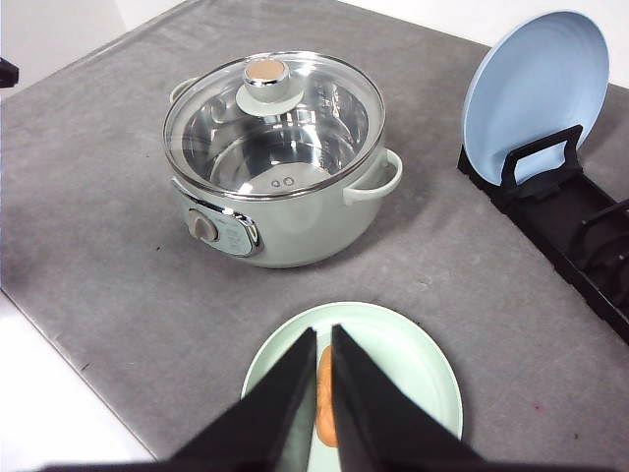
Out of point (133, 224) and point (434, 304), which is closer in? Point (434, 304)
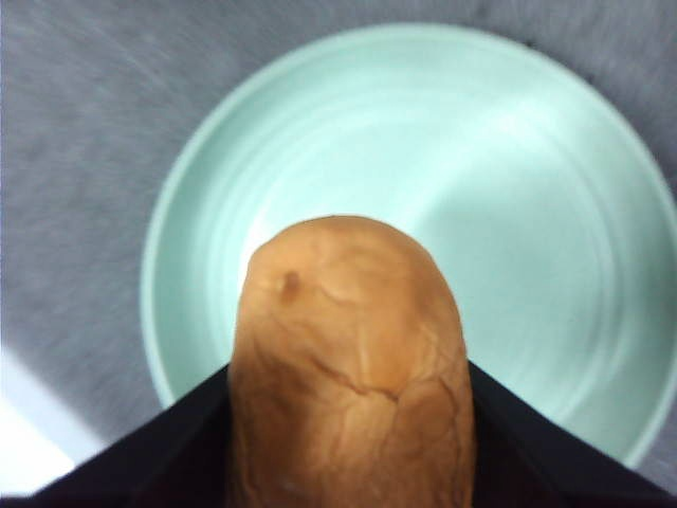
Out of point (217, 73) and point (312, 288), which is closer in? Point (312, 288)
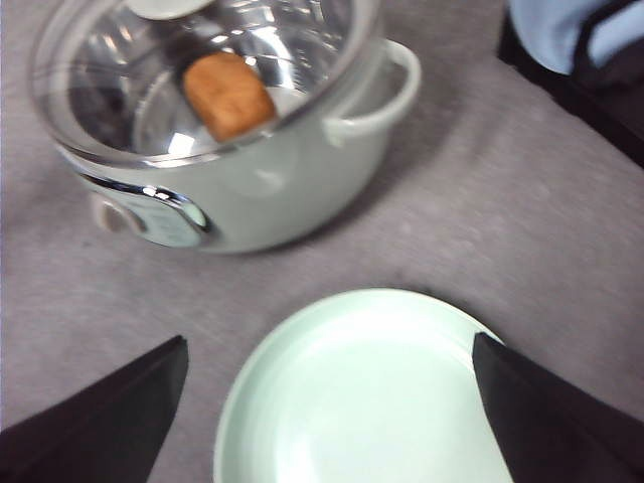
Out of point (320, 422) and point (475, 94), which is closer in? Point (320, 422)
